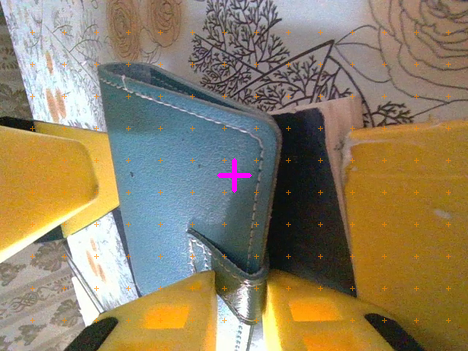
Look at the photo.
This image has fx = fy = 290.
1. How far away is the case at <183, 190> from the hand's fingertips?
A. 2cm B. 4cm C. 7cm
B.
